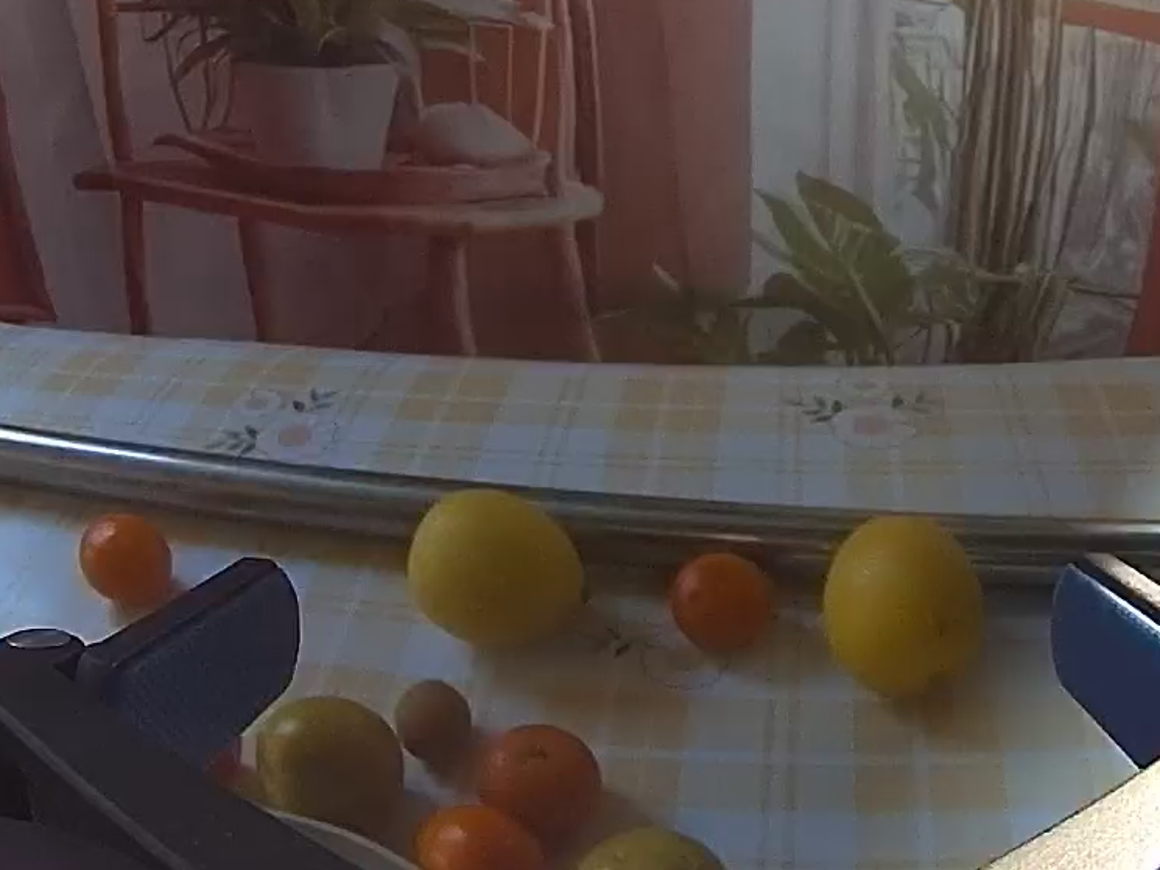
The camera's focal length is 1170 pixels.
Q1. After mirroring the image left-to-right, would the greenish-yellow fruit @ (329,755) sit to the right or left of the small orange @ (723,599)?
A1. right

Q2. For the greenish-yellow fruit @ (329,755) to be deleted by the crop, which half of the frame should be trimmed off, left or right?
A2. left

